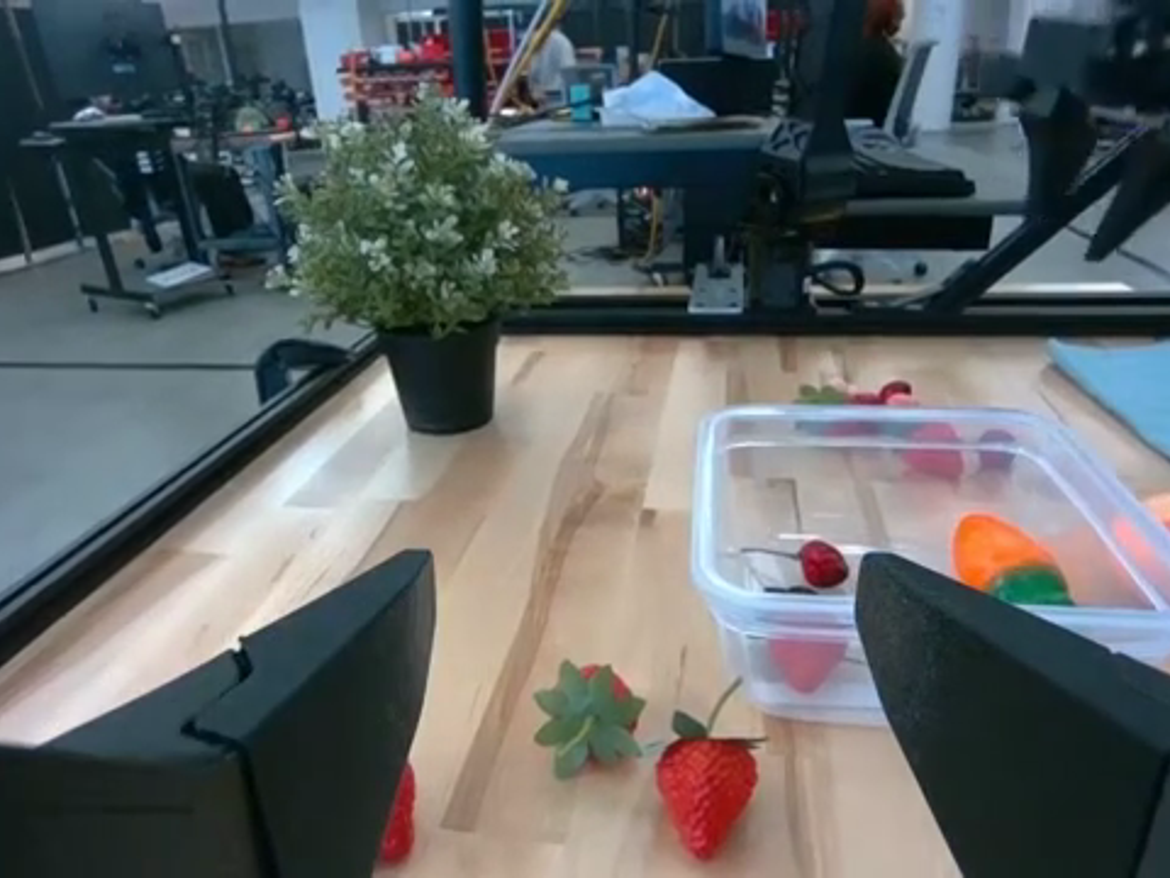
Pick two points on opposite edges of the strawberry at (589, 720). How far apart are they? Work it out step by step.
True span ~ 3.4 cm
Edges: (589, 667), (589, 759)
Apparent span = 759 - 667 = 92 px
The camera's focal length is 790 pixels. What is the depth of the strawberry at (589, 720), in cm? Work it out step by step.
Distance from the camera = focal length * true span / apparent span = 790 * 3.4 / 92 = 29.2 cm
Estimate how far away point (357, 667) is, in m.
0.077
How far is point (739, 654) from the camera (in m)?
0.283
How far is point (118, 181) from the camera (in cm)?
342.5
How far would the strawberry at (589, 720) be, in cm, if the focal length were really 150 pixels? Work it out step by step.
Distance from the camera = focal length * true span / apparent span = 150 * 3.4 / 92 = 5.5 cm
